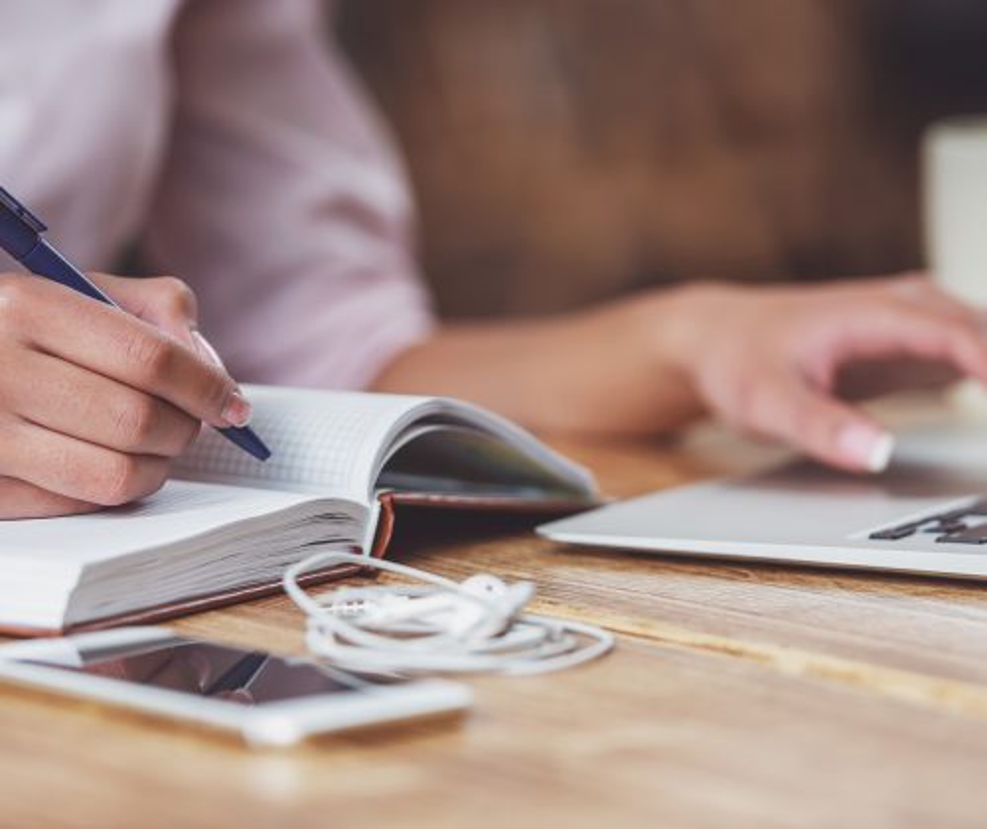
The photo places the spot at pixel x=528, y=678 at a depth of 0.59 m.
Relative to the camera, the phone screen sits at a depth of 0.58 m.
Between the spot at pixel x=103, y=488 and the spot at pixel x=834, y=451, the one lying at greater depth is the spot at pixel x=834, y=451.
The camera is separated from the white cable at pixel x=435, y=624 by 0.61 m.
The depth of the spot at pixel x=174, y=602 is 0.64 m.
